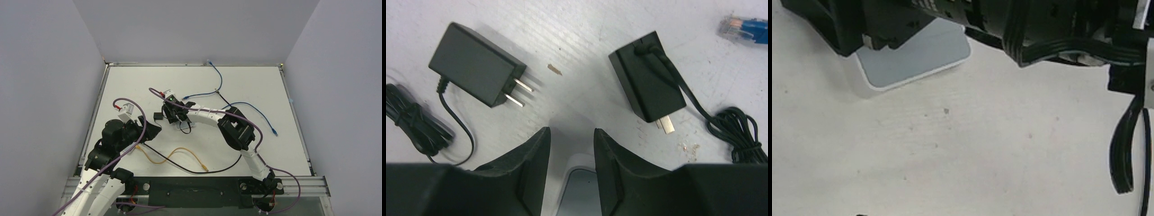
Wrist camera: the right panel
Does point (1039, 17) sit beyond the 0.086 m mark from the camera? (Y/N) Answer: Y
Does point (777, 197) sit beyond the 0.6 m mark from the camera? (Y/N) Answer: N
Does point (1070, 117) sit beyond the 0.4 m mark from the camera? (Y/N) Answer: Y
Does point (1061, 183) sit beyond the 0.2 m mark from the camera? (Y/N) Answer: Y
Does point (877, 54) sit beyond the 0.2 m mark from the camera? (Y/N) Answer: Y
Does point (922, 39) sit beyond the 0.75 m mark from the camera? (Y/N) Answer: N
